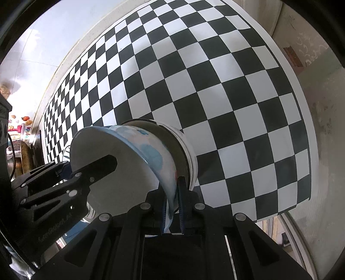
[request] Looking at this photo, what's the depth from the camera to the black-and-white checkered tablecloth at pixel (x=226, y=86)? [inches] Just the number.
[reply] 7
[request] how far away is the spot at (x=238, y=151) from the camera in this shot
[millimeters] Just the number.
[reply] 177
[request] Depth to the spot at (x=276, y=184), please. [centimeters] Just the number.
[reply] 16
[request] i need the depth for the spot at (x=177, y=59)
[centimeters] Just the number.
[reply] 19
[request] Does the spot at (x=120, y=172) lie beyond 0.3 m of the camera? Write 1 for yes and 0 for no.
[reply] 0
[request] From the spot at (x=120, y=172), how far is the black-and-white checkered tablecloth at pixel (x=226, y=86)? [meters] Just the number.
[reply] 0.19
